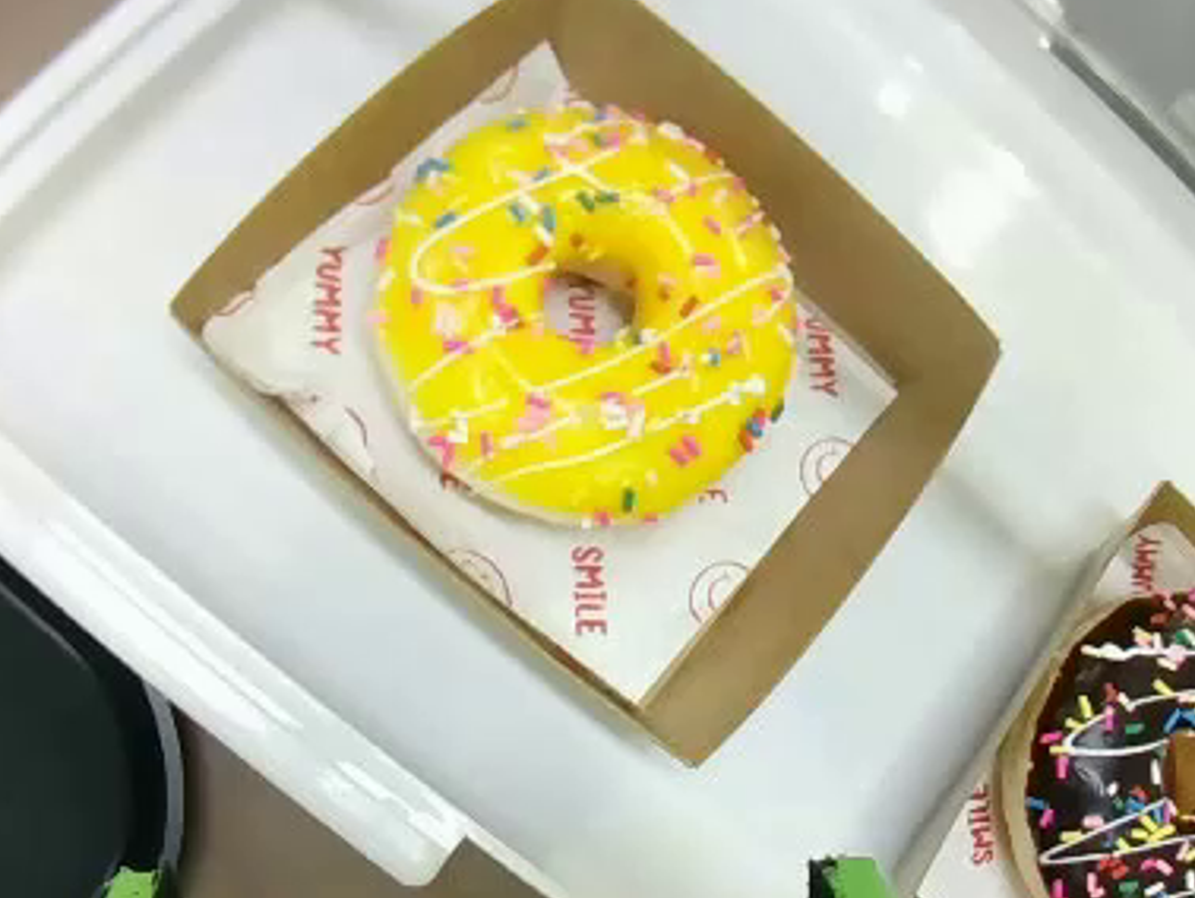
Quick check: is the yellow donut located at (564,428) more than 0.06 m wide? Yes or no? Yes.
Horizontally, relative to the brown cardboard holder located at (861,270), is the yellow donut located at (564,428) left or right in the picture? Left.
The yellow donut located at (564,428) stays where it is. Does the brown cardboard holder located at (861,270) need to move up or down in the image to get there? Down.
